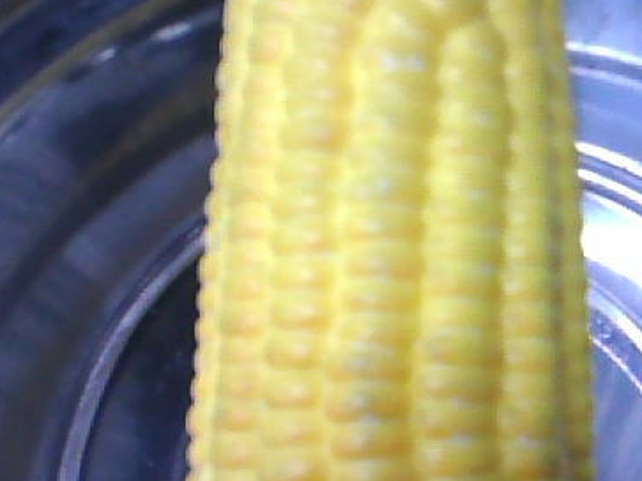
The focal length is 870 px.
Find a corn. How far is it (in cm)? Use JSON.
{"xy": [389, 358], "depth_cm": 8.6}
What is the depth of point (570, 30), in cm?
19.2
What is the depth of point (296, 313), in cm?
8.8
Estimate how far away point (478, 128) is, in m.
0.093
